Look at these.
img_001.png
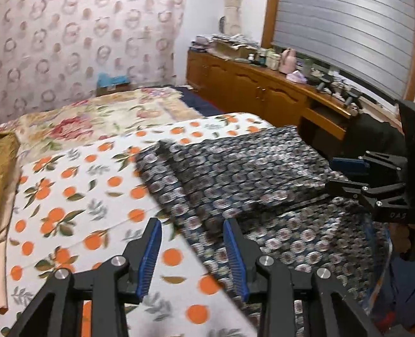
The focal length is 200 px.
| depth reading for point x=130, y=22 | 140.6 cm. |
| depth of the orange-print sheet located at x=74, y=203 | 21.1 cm. |
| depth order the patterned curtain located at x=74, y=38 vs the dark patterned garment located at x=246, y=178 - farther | The patterned curtain. |
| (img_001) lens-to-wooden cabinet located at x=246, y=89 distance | 152.9 cm. |
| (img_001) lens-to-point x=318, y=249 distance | 19.8 cm. |
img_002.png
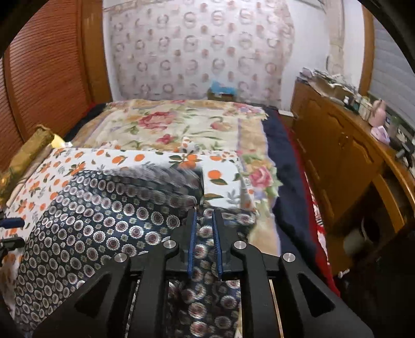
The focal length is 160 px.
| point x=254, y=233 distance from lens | 44.8 cm. |
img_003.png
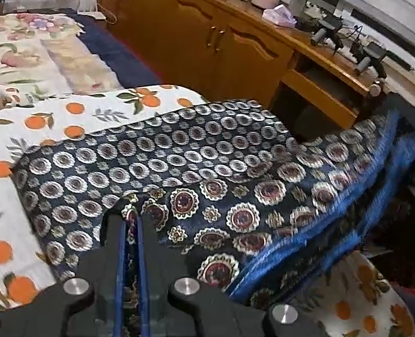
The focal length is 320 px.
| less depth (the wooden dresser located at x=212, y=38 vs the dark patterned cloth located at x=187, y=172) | The dark patterned cloth. |
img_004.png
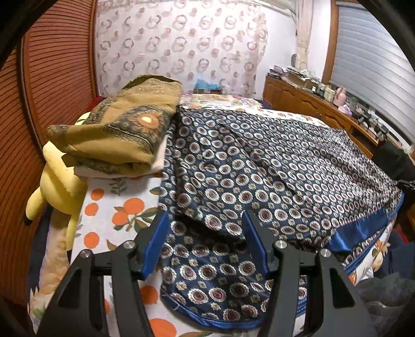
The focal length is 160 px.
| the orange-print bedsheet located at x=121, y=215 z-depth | 15.1 cm. |
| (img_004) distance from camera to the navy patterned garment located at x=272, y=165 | 22.8 cm. |
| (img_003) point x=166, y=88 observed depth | 41.7 cm. |
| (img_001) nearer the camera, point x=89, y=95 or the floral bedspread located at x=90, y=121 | The floral bedspread located at x=90, y=121. |
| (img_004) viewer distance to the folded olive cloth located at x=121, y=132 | 15.8 cm. |
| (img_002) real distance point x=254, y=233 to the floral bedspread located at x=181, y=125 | 75.4 cm. |
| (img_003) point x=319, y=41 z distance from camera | 119.1 cm. |
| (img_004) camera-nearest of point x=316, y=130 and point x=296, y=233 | Point x=296, y=233. |
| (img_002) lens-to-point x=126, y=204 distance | 19.2 cm. |
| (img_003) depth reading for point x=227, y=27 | 134.1 cm. |
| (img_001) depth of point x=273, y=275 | 6.7 cm. |
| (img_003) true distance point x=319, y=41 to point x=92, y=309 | 135.1 cm. |
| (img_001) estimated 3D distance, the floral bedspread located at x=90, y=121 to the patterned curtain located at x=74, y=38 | 113.8 cm. |
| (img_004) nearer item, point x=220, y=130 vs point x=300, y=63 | Point x=220, y=130. |
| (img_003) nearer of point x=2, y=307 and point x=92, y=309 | Point x=92, y=309. |
